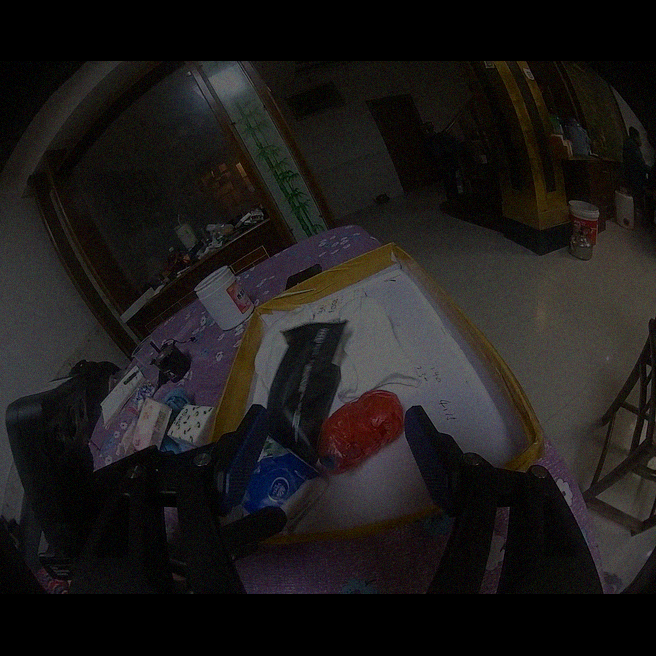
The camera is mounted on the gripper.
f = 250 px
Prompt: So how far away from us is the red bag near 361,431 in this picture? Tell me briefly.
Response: Somewhere near 0.150m.

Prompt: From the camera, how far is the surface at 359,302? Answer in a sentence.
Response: The depth is 0.255m.

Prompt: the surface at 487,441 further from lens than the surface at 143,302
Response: No.

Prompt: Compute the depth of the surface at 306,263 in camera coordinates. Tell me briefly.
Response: Somewhere near 0.574m.

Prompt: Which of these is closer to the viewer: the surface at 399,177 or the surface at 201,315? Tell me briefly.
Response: The surface at 201,315, by the look of it.

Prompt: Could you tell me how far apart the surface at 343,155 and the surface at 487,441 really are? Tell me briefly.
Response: Straight line: 4.735m.

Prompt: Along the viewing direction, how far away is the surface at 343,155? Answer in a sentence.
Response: That's 3.499m.

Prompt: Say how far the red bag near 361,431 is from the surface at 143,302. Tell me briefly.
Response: About 1.684m.

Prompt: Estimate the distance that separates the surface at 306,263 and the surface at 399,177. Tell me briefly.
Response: Roughly 4.585m in a straight line.

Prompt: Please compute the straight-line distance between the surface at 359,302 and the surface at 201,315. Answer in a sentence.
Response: I'd say 0.519m.

